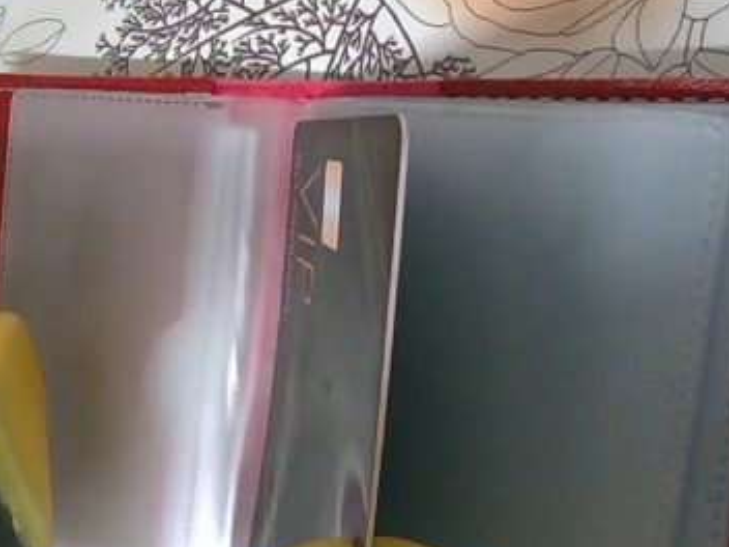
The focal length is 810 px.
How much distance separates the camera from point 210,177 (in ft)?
0.448

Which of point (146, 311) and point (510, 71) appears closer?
point (510, 71)

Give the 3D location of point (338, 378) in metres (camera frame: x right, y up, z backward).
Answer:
(-0.003, -0.013, -0.102)

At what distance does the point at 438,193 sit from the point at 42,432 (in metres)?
0.076

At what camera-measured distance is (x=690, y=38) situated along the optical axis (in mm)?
103

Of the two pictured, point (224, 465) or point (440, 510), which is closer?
point (440, 510)

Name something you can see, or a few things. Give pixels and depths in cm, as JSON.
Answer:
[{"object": "dark glossy card", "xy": [334, 355], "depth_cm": 10.4}]

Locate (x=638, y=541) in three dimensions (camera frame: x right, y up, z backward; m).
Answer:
(0.034, -0.033, -0.100)

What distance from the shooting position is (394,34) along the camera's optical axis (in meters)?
0.125

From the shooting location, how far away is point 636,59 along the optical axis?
10.7 cm

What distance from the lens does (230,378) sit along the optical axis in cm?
13.7

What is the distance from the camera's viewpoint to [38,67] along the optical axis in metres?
0.166

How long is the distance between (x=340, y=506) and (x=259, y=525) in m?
0.040

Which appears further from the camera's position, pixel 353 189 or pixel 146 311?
pixel 146 311

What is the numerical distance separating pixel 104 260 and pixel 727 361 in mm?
105

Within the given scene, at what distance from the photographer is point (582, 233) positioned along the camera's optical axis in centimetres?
10.2

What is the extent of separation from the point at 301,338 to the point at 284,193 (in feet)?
0.084

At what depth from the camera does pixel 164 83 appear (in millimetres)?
146
